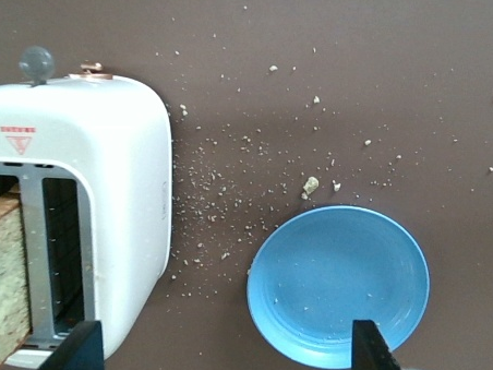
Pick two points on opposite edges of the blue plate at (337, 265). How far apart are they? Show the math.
True size: about 19.6 cm
Edge pixels: (253, 319), (421, 252)
Size in the image = sqrt((421 - 253)^2 + (319 - 252)^2) = 181 px
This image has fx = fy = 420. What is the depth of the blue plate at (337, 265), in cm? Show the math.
Distance = focal length * true size / size in the image = 420 * 19.6 / 181 = 45.5 cm
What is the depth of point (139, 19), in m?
0.41
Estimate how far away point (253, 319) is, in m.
0.47
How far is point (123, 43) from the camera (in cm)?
42.1
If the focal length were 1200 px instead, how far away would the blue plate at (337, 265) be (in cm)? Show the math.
Distance = focal length * true size / size in the image = 1200 * 19.6 / 181 = 129.9 cm
